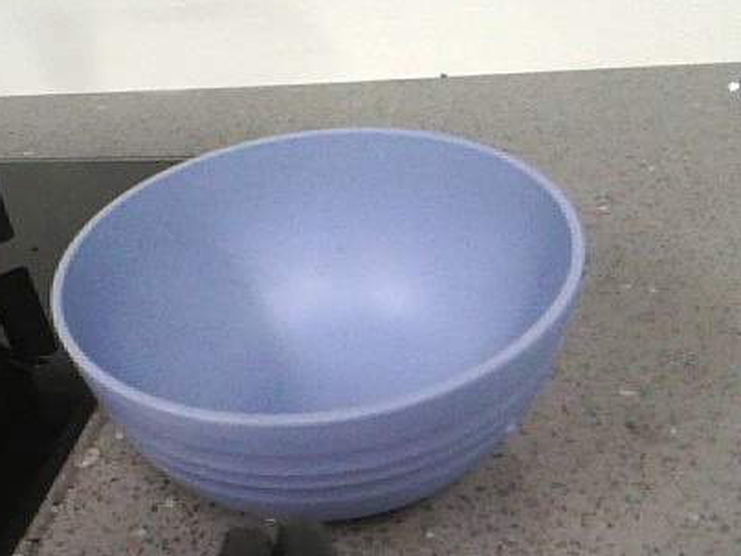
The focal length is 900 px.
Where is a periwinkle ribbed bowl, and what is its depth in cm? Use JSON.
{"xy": [316, 320], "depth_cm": 31.4}
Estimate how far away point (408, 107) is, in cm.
49.0
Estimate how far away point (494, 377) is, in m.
0.203
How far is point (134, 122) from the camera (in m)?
0.527
